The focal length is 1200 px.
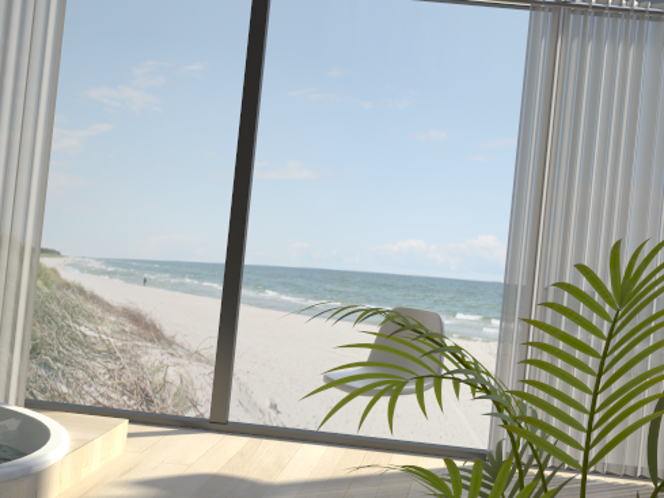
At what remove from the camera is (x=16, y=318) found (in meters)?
5.55

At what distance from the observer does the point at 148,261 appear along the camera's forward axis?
612 inches

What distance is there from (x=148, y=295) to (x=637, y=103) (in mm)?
11124

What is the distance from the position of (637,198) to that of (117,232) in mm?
10991

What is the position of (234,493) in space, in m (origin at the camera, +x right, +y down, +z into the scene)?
(-0.35, 0.90, 4.54)

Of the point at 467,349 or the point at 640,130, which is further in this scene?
the point at 467,349

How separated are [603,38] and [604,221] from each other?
2.64 feet

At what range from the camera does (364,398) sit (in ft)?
52.1

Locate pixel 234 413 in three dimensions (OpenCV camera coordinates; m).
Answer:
(-1.25, 2.11, 15.87)

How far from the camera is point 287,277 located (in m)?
15.8

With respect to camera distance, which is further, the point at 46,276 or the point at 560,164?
the point at 46,276

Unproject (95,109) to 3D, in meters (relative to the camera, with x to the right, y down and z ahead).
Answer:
(-2.94, -1.75, 15.19)

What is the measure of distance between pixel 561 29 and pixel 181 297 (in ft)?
36.0

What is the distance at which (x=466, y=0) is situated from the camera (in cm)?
534

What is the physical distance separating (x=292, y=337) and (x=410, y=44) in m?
4.13

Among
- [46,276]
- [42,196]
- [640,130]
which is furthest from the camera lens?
[46,276]

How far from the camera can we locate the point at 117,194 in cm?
1538

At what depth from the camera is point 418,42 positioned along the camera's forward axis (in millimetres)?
15593

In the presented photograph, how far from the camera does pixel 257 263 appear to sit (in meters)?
15.8

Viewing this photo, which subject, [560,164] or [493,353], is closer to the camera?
[560,164]

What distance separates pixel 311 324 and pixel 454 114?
10.9ft

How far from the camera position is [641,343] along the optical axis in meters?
5.20

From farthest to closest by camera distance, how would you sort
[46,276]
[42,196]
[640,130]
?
1. [46,276]
2. [42,196]
3. [640,130]
